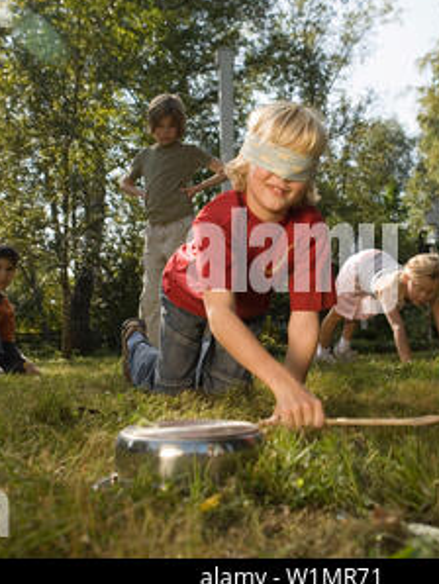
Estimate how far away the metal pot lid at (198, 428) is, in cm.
156.9
